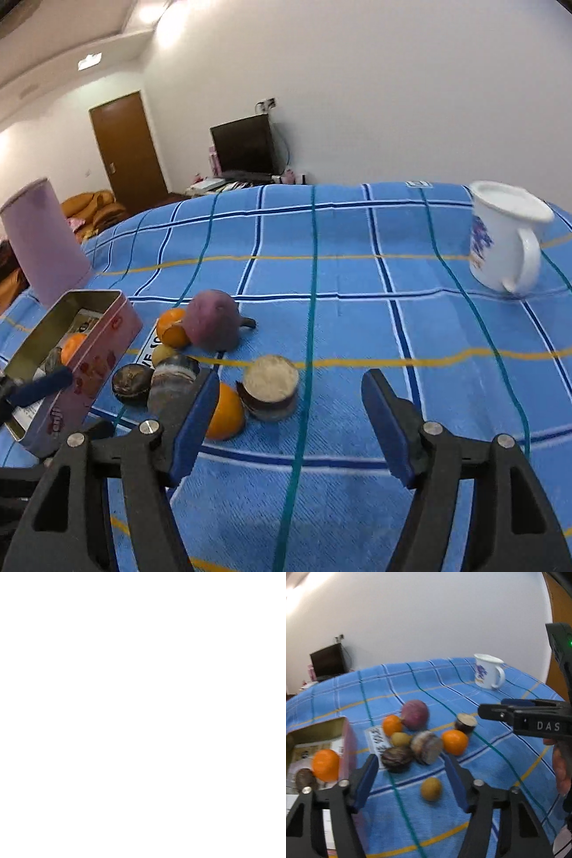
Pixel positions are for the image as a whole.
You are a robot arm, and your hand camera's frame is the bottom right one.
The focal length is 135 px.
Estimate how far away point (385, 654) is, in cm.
137.3
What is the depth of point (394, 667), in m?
0.386
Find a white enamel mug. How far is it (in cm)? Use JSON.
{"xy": [488, 673], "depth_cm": 33.4}
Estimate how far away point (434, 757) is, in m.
0.173
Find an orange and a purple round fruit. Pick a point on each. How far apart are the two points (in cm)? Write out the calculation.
Orange: at (391, 725), depth ≈ 20.8 cm
Purple round fruit: at (415, 714), depth ≈ 21.0 cm
Gap across the image ≈ 4.0 cm
Depth gap = 21.0 − 20.8 = 0.2 cm
Total distance = √(gap across the image² + depth gap²) = √(4.0² + 0.2²) = 4.0 cm
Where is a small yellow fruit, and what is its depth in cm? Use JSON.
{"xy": [401, 739], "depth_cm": 19.3}
